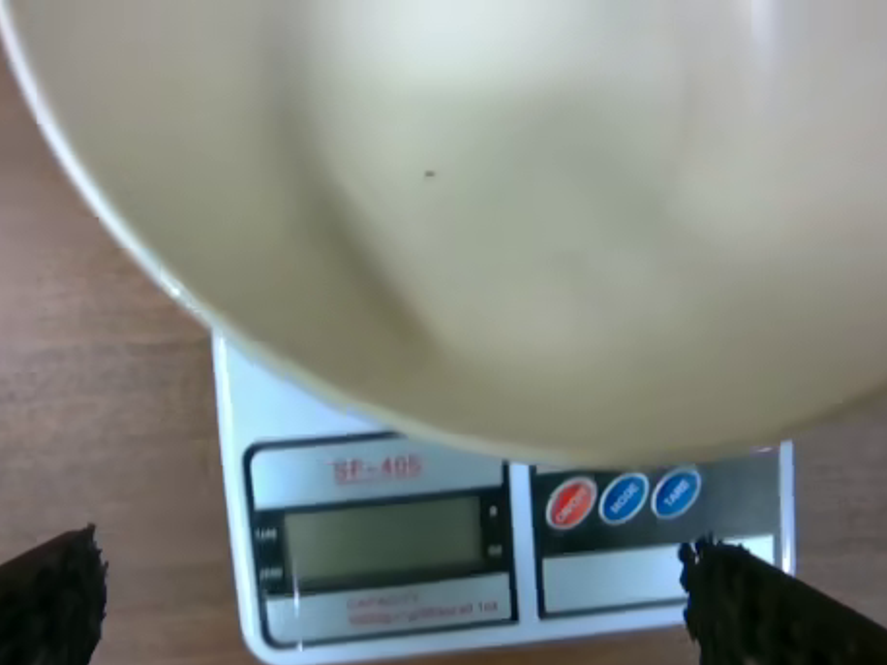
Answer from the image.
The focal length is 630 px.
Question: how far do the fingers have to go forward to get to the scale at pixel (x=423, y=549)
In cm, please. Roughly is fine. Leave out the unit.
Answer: 6

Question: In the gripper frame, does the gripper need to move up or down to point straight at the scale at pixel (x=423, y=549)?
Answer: down

